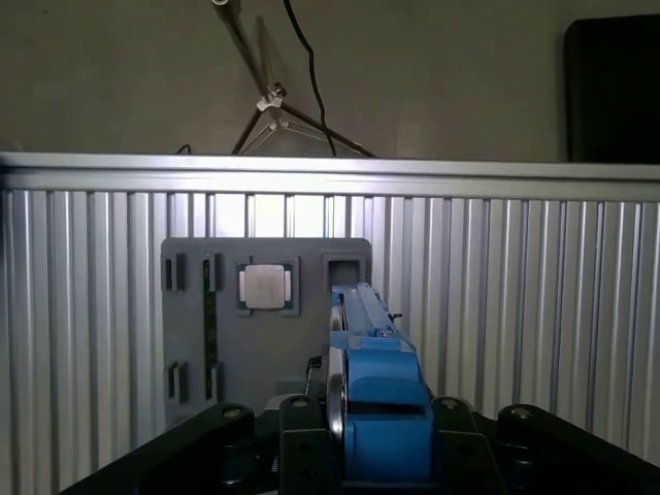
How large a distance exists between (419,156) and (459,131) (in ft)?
0.465

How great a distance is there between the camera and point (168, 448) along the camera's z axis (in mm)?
92

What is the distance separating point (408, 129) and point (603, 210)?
85.4 cm

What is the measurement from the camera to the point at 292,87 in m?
1.193

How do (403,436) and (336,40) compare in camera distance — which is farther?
(336,40)

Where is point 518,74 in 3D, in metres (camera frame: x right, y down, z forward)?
(0.567, -0.536, 1.214)

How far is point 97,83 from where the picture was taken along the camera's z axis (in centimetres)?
120.9

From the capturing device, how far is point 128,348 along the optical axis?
1.349 feet

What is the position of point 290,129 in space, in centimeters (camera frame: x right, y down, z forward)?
(-11.0, -35.2, 115.9)

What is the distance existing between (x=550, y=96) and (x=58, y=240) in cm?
131.5

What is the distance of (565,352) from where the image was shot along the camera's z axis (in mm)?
421

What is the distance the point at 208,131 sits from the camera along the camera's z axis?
47.74 inches

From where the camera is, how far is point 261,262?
1.294 ft

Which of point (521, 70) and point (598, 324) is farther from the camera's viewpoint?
point (521, 70)

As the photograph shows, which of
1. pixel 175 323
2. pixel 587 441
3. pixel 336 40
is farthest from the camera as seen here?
pixel 336 40

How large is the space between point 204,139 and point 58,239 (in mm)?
875

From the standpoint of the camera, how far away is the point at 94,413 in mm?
413

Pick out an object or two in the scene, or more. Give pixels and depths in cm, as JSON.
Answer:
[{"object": "disk", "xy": [376, 407], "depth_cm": 11.0}]
